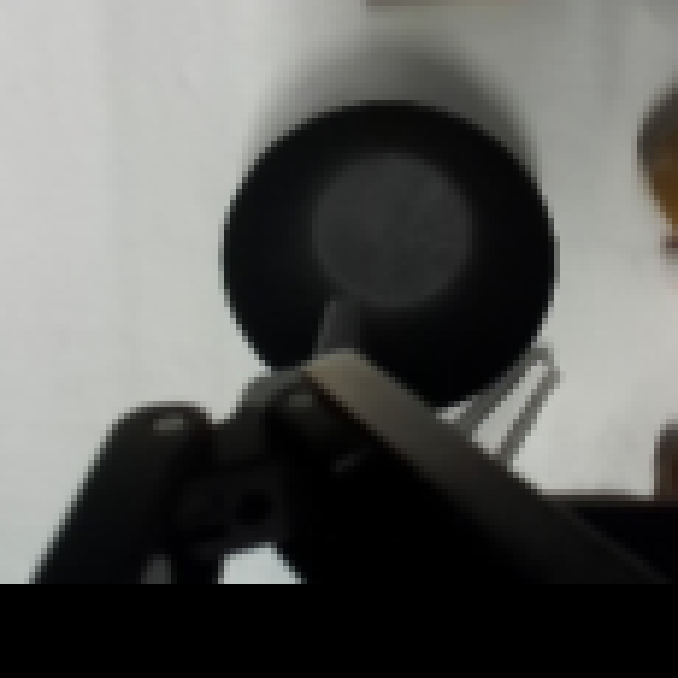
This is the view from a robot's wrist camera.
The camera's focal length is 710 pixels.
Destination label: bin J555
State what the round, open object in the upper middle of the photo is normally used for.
It looks like a bowl, which is normally used for holding food or other items.

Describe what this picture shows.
A dark gripper reaches over a round black bowl on a pale surface, with a thin V-shaped grey item beside it and a partly visible brownish object at the right edge.

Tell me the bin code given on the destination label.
J555

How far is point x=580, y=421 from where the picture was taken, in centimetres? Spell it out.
Forty-seven centimetres.

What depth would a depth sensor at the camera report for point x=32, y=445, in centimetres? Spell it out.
Fifty-two centimetres.

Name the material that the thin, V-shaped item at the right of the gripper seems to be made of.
Metal, perhaps wire

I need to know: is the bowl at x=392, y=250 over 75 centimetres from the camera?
No.

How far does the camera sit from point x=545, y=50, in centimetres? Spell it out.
Thirty-seven centimetres.

